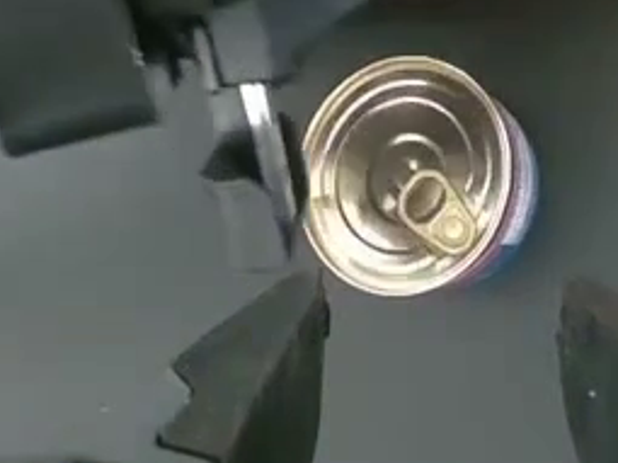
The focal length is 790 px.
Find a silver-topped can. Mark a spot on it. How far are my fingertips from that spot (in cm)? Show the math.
Where the fingertips would meet: pixel (450, 295), depth ≈ 10.9 cm
Silver-topped can: pixel (425, 183), depth ≈ 27.3 cm
Ahead = object depth - fingertip depth = 27.3 - 10.9 = 16.4 cm
Right of the fingertips ≈ 0.7 cm
Down from the fingertips ≈ -1.1 cm
Distance = √(ahead² + right² + down²) = √(16.4² + 0.7² + (-1.1)²) = 16.5 cm
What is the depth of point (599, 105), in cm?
29.0
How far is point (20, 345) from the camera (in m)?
0.44
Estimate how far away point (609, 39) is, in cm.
29.1
